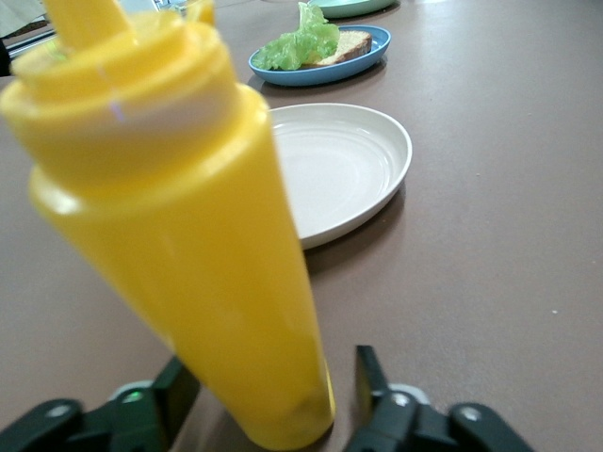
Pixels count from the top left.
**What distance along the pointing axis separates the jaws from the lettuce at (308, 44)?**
33.4 cm.

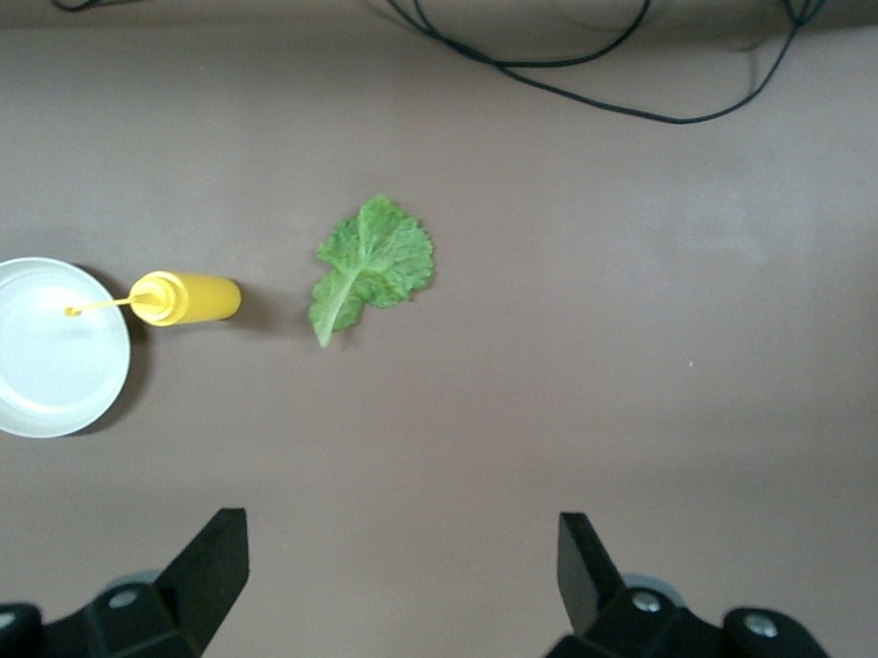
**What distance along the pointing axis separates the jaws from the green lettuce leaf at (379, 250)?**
43.4 cm.

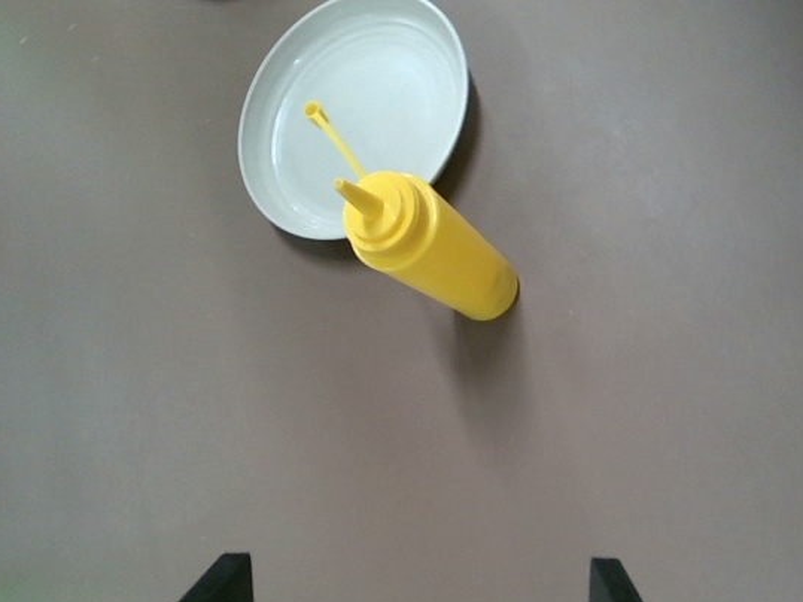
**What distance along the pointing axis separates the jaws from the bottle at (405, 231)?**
10.4 cm.

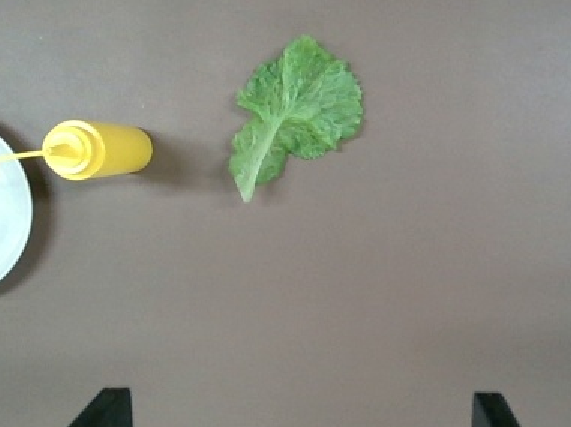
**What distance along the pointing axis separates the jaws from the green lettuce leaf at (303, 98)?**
43.6 cm.

